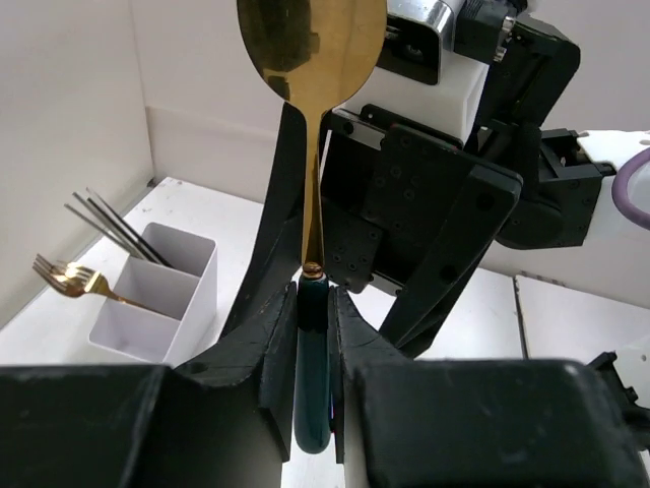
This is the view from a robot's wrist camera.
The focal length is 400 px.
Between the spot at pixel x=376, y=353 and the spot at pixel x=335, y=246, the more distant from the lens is the spot at pixel x=335, y=246.
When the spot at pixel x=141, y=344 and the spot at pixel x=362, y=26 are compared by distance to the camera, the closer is the spot at pixel x=362, y=26.
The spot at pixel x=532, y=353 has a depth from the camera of 61.4 centimeters.
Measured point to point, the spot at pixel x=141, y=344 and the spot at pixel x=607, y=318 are 76.0 centimeters apart.
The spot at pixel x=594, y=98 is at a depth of 53.2 centimeters.
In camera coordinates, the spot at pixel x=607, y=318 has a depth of 69.9 centimeters.
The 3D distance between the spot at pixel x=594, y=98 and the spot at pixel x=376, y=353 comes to 61.4 centimeters.
